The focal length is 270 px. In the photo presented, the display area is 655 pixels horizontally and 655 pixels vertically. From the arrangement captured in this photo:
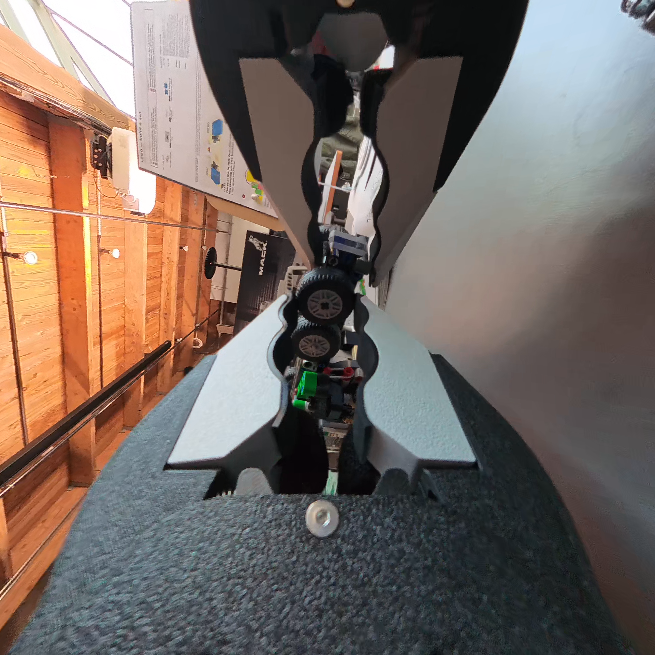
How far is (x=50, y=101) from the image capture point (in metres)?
2.187

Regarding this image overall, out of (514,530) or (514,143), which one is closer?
(514,530)

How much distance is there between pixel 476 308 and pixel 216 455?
149mm

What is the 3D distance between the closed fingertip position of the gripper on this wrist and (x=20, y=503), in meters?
5.113

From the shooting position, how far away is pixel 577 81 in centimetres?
11.7

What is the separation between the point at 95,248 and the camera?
362.4 centimetres

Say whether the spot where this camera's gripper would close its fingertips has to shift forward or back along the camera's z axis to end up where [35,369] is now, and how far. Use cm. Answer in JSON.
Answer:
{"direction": "forward", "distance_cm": 291.2}

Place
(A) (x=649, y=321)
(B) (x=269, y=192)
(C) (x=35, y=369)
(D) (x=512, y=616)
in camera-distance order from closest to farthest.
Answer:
(D) (x=512, y=616) < (A) (x=649, y=321) < (B) (x=269, y=192) < (C) (x=35, y=369)

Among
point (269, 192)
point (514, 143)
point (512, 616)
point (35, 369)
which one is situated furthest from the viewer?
point (35, 369)

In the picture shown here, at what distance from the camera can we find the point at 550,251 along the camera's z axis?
0.381ft

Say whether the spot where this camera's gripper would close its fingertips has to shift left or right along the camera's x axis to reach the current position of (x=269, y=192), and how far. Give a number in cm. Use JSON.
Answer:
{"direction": "left", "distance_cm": 2.6}

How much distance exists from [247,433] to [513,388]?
117 mm

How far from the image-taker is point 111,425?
4739 mm

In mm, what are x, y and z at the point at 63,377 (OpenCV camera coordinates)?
(-3364, 632, 3499)

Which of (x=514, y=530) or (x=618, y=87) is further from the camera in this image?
(x=618, y=87)

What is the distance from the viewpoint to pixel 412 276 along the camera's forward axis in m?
0.243

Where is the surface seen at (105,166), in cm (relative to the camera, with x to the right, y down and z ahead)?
(-221.0, -160.2, 273.7)

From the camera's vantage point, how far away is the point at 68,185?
2909mm

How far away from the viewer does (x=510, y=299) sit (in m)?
0.133

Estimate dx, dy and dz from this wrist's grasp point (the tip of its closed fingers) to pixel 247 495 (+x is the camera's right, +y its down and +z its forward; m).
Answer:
(-0.016, 0.049, -0.096)

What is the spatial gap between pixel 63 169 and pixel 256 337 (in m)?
4.208

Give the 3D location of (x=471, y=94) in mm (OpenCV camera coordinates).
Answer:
(46, -74, 87)

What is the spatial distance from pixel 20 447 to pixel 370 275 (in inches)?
183.49

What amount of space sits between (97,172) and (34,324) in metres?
1.829

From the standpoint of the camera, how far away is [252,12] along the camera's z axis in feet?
0.265

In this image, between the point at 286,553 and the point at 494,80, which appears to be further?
the point at 494,80

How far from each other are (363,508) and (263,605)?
0.068 feet
